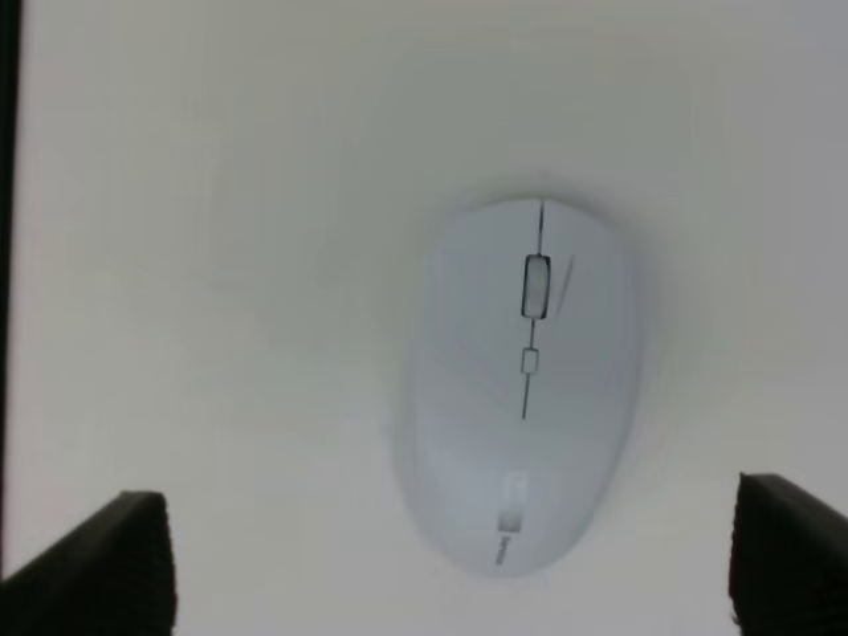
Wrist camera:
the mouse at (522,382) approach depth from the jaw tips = 9.5 centimeters
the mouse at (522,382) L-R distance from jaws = 2.6 centimeters right
